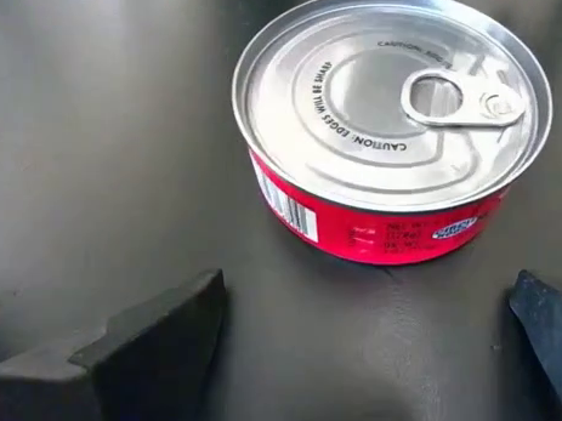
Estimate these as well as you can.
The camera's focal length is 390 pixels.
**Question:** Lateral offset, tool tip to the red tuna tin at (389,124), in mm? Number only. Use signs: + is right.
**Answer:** 3

